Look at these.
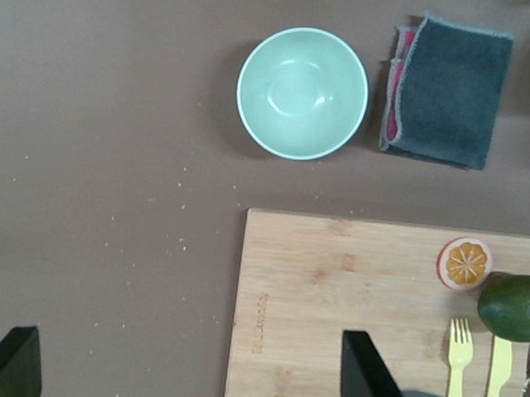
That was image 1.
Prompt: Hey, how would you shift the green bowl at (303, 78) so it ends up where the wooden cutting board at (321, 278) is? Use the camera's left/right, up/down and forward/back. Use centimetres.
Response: right 2.4 centimetres, then down 20.4 centimetres, then forward 3.2 centimetres

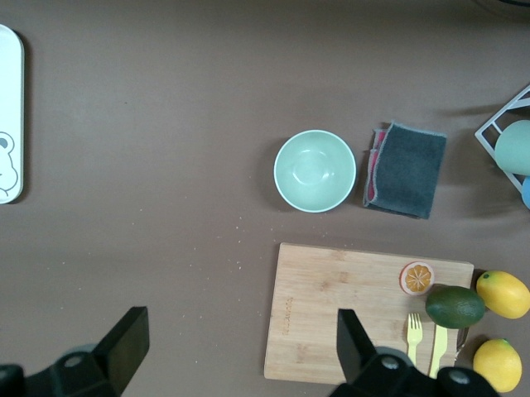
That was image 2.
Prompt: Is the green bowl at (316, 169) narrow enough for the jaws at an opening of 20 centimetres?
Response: yes

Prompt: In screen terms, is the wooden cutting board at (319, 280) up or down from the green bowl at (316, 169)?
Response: down

